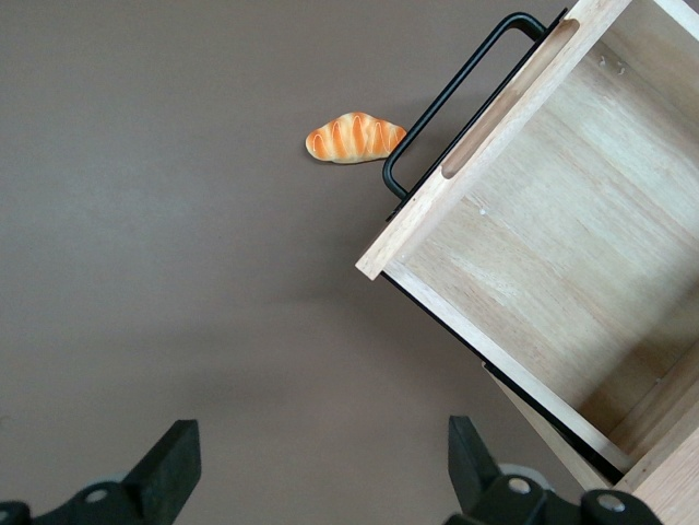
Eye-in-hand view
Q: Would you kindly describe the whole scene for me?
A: An open, empty drawer of light wood with a black handle extends in from the right, over a plain greyish-brown surface. A small golden-brown and cream bread roll, possibly a toy, lies beside the handle. Two dark gripper fingers are visible along the bottom edge.
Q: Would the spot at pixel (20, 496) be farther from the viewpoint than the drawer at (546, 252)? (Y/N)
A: Y.
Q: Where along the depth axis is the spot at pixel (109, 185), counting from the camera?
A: Depth: 59.5 cm.
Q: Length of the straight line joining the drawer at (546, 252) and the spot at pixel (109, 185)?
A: That's roughly 57.0 cm.
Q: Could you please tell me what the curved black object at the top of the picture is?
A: A drawer handle
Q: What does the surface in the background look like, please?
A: It is a plain, smooth, greyish-brown surface.
